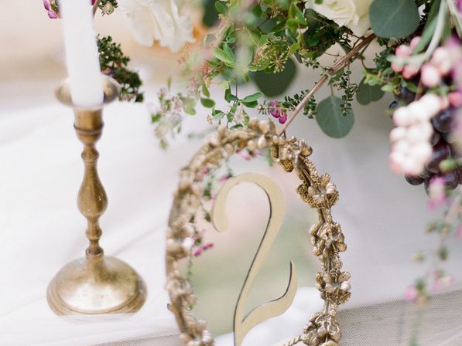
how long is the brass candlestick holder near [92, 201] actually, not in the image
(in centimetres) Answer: 16.1 cm.
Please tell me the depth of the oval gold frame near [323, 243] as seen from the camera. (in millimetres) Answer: 736 mm.
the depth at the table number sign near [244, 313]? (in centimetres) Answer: 71.4 cm.
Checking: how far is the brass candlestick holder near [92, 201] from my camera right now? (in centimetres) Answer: 75.5 cm.
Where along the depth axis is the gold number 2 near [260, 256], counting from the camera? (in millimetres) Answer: 723 mm.
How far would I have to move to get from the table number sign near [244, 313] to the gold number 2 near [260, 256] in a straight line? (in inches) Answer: 1.5 in.
